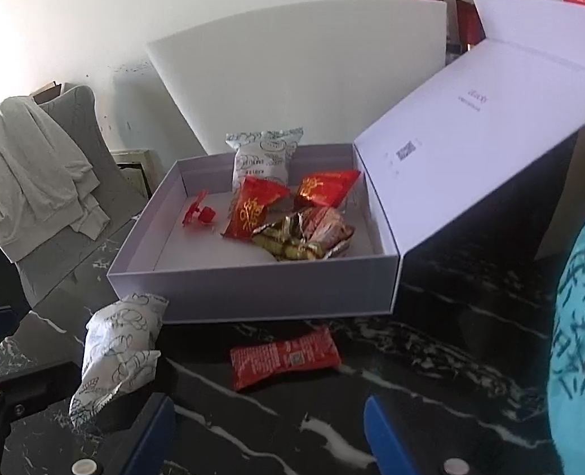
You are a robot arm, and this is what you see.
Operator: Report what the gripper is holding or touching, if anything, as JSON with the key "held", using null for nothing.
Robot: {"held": null}
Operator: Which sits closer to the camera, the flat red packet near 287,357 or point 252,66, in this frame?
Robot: flat red packet near 287,357
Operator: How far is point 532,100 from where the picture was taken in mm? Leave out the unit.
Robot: 208
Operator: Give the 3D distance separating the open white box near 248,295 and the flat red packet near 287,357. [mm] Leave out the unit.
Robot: 54
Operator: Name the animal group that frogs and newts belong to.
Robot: Amphibians
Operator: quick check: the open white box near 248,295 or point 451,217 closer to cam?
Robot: point 451,217
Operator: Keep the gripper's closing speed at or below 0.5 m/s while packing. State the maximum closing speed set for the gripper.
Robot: The maximum closing speed is 0.5 m/s.
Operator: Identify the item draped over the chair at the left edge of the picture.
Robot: It is a pale grey piece of clothing or cloth.
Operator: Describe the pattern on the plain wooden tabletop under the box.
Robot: It's not plain wood; it's black with white marble-like veins.
